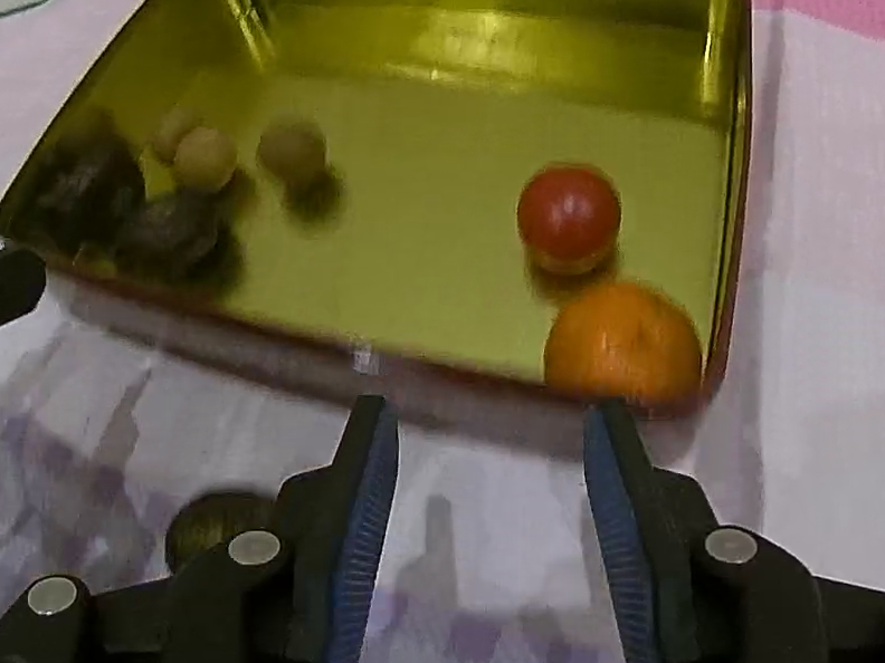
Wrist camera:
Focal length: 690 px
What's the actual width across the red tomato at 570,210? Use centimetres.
2.9 cm.
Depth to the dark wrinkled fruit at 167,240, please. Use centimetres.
21.3 cm.
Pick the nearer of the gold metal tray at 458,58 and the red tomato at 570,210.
The red tomato.
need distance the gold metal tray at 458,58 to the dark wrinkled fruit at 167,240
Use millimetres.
135 mm.
